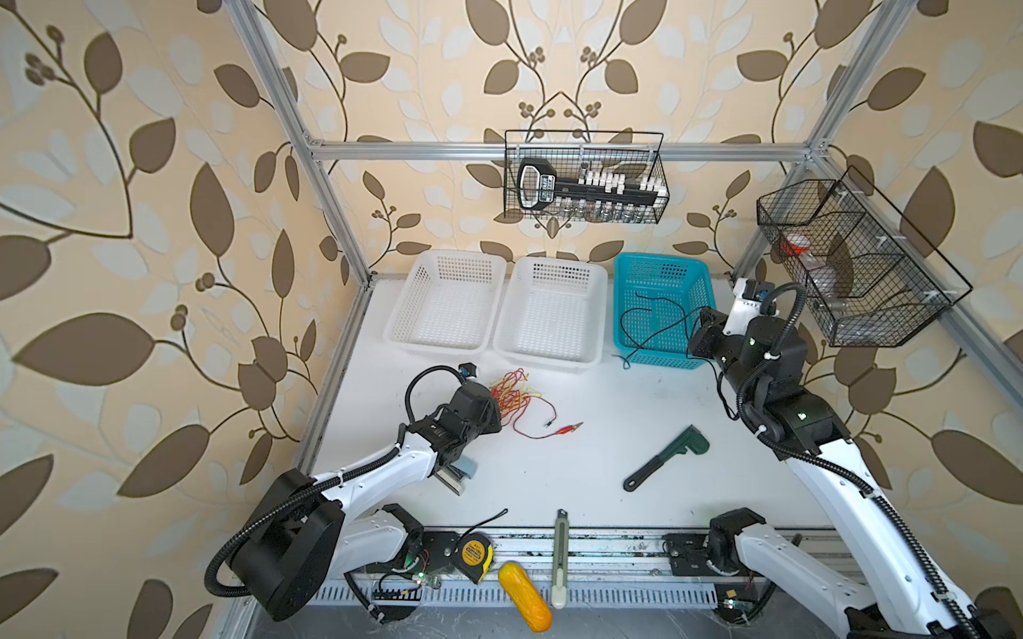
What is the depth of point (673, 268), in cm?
114.1
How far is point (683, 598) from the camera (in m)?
0.71
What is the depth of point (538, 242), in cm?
115.7
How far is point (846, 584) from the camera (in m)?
0.49
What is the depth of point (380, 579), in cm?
72.7
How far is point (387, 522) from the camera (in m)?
0.63
